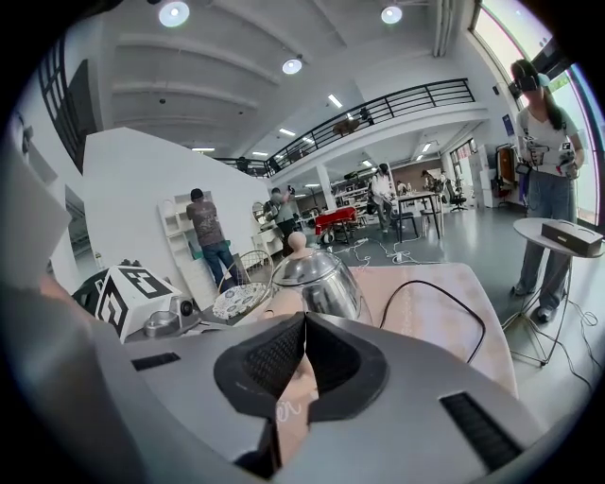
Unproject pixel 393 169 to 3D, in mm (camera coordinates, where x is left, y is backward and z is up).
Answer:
(-3698, -4992, 2985)

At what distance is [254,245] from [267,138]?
469.1 cm

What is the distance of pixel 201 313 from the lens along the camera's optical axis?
5.841 ft

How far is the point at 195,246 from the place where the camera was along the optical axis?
2.133m

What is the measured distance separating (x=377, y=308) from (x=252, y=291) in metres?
0.956

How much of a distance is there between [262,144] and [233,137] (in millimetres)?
1324

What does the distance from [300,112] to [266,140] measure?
180.8 cm

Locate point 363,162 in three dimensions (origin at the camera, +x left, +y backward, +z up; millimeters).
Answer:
(-2236, -4782, 3017)

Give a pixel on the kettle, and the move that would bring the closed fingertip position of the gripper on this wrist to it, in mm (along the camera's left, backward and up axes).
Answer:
[316, 278], offset (-20, -53, 11)

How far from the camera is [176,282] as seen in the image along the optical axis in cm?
180.9

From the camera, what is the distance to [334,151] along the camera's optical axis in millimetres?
3951

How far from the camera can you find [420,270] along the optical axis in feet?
1.219

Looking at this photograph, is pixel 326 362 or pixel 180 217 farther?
pixel 180 217

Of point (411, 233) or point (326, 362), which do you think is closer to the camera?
point (326, 362)

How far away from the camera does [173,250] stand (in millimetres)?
1840

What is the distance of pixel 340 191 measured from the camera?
4575 millimetres

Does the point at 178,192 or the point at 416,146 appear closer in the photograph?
the point at 178,192

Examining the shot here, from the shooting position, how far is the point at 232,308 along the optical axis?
0.848 meters
